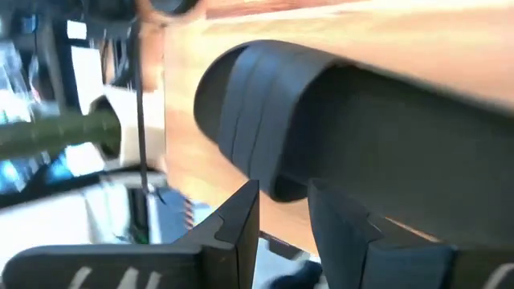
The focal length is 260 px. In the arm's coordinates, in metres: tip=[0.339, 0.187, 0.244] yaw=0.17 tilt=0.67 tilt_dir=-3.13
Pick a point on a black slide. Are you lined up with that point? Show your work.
Black slide: pixel (416, 173)
Where the gripper would land, going straight down: (366, 141)
Error right in the picture ≈ 0.036 m
Error up in the picture ≈ -0.017 m
Picture right, in the arm's axes = (cos(yaw), sin(yaw)) = (cos(0.17), sin(0.17)) = (0.986, 0.169)
Picture up, in the arm's axes = (-sin(yaw), cos(yaw)) = (-0.169, 0.986)
Move = error right × picture right + error up × picture up = 0.036 × (0.986, 0.169) + (-0.017) × (-0.169, 0.986) = (0.038, -0.011) m
Goal = tip + move = (0.339, 0.187) + (0.038, -0.011) = (0.377, 0.176) m
Length of the move = √(0.038² + (-0.011)²) = 0.040 m
Lined up (within 0.02 m)? 0.040 ≥ 0.02, so no
